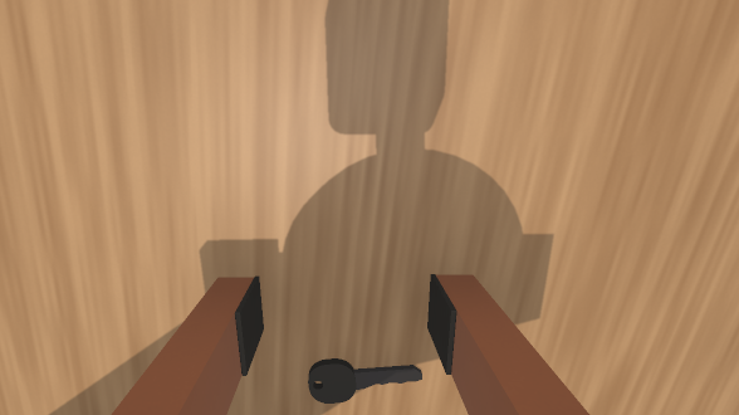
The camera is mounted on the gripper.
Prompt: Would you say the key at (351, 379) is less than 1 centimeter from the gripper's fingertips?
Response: No.

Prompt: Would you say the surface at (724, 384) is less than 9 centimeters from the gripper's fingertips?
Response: No.

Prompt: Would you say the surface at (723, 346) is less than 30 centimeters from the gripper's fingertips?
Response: Yes.

